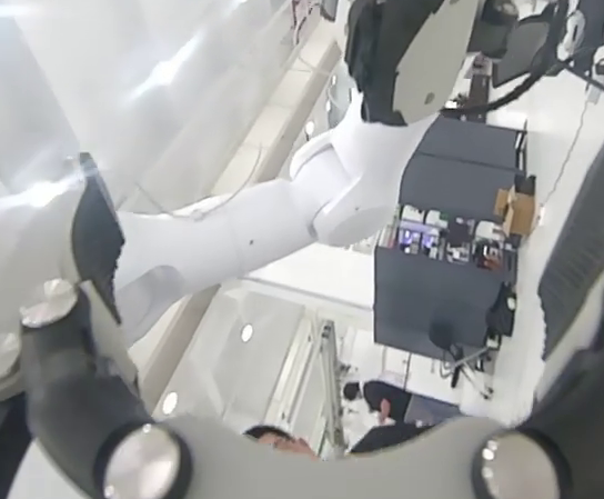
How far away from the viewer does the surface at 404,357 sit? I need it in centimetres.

around 591.1 cm

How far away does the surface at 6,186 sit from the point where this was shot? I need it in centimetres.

around 369.5 cm

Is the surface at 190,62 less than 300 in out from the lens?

yes

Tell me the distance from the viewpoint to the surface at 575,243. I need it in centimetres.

around 8.5 cm

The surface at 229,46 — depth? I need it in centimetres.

around 518.3 cm

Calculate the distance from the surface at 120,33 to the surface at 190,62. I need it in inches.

around 35.9 in

